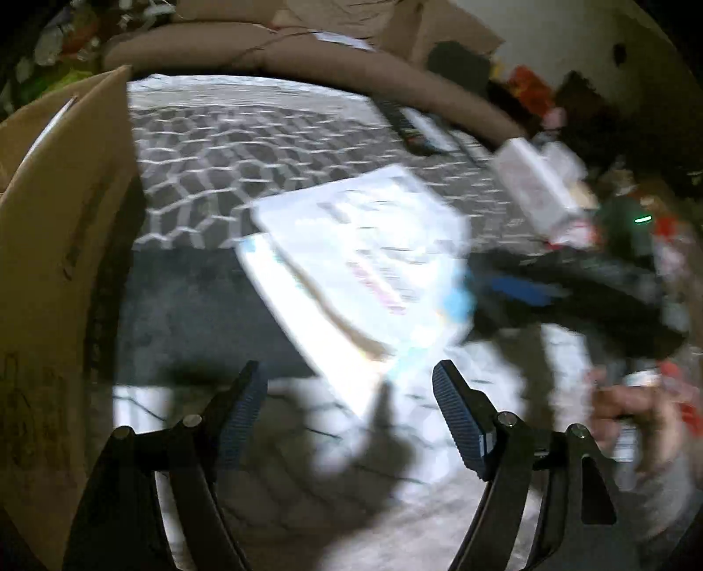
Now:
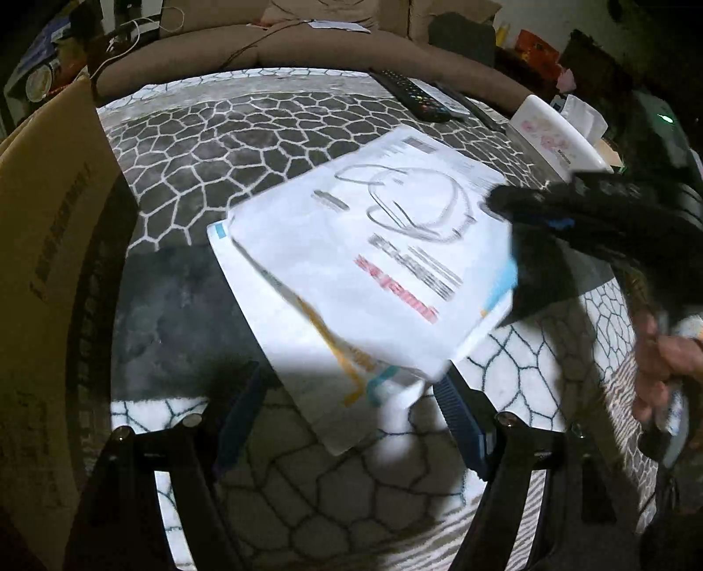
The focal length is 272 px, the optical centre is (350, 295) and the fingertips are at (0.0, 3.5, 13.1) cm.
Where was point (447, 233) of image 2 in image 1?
[414, 258]
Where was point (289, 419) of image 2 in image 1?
[285, 406]
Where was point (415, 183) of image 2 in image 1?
[395, 215]
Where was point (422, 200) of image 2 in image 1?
[399, 229]
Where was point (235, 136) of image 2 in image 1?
[241, 148]
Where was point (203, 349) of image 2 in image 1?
[210, 343]
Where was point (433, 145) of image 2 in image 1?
[414, 185]
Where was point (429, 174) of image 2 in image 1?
[406, 210]
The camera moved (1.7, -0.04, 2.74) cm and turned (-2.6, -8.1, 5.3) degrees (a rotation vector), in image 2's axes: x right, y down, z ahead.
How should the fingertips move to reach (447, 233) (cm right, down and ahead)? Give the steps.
Match in image 1: (414, 258)
Lens distortion: too large to triangulate
Depth: about 16.2 cm
Right of the camera: about 6.2 cm
Down from the camera: about -3.9 cm
Offset = (right, down, depth) - fingertips = (6.2, -3.9, 16.2) - (0.0, 3.5, 13.1) = (6.2, -7.4, 3.1) cm
Between the fingers? no
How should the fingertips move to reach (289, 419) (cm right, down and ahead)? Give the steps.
Match in image 1: (285, 406)
Lens distortion: small
Without the rotation = (285, 406) rotated by (2.6, 8.1, -5.3) degrees = (335, 393)
Shift in x = 335 - 289 = 46 px
Pixels from centre = 335 - 350 = -15 px
Depth = (focal length * move right - pixels from centre * move ahead) / shift = (272 * 1.7 - (-15) * 2.74) / 46 = (462.4 - (-41.1)) / 46 = 503.5 / 46 = 10.9 cm
Right of the camera: about -2.7 cm
Down from the camera: about 5.5 cm
Offset = (right, down, depth) - fingertips = (-2.7, 5.5, 10.9) - (0.0, 3.5, 13.1) = (-2.7, 2.0, -2.2) cm
Between the fingers? maybe
